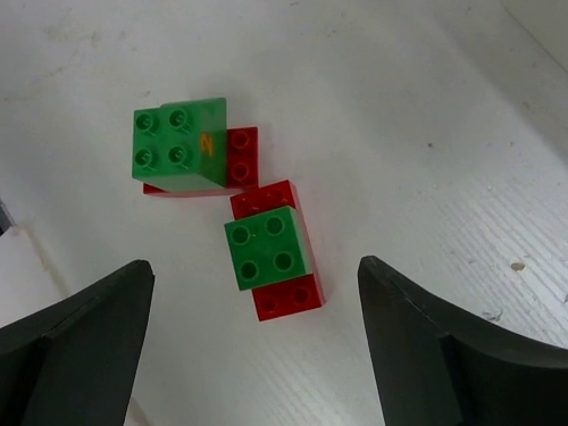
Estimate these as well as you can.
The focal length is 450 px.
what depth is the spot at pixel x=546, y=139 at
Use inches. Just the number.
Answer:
8.5
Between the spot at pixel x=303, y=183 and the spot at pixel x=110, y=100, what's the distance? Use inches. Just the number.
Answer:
5.1
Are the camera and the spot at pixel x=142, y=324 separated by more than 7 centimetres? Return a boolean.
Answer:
true
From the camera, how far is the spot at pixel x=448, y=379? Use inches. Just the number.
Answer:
3.0
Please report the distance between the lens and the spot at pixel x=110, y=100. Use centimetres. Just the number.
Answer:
26.7
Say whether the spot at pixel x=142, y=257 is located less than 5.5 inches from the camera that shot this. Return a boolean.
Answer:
false
